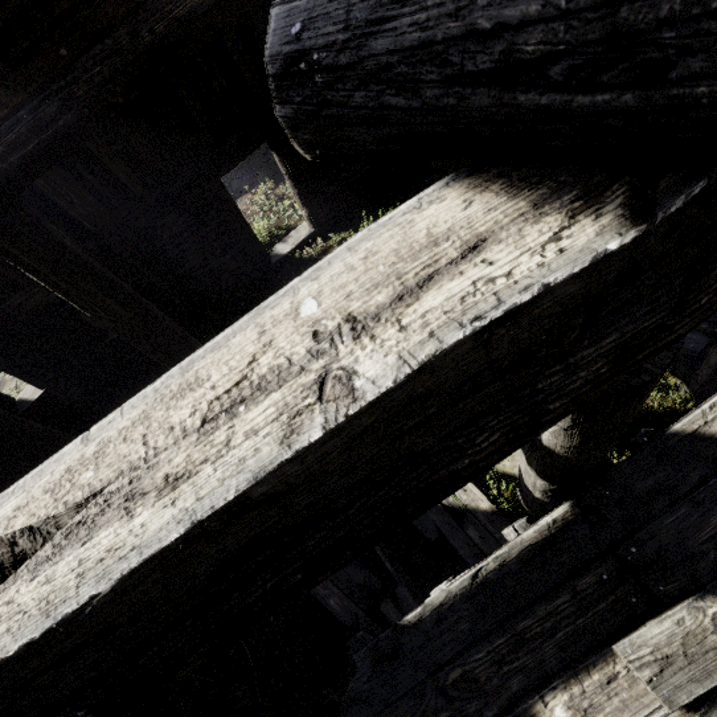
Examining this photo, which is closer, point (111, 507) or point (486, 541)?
point (111, 507)

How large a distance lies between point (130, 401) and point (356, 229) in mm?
8491

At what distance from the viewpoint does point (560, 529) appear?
10.6ft

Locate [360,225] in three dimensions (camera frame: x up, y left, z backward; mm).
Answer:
(2585, -15, -8400)

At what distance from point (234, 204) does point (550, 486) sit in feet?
22.8

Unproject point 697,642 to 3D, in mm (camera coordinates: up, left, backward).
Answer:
(-1774, -2109, -2676)

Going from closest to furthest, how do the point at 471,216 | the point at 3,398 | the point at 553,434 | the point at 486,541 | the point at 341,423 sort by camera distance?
1. the point at 341,423
2. the point at 471,216
3. the point at 553,434
4. the point at 486,541
5. the point at 3,398

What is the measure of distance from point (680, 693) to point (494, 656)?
1069 mm

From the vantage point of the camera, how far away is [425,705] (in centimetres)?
299

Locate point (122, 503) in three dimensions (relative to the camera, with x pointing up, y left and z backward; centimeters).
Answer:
(-32, 52, -89)

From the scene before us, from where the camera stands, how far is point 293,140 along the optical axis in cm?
120

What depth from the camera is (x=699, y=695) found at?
8.34 feet

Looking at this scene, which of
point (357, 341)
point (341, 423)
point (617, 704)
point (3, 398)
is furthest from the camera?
point (3, 398)

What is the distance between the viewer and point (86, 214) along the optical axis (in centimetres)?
638

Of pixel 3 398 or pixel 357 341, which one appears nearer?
pixel 357 341

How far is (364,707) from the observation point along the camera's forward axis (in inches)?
121

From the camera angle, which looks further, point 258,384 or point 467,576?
point 467,576

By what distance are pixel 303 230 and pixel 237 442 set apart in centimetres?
889

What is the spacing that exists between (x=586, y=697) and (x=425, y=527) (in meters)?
2.85

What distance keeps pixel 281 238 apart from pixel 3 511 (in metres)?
9.22

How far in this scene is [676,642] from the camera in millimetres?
2699

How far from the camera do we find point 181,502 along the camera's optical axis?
86 centimetres

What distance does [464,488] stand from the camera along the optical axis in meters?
5.63
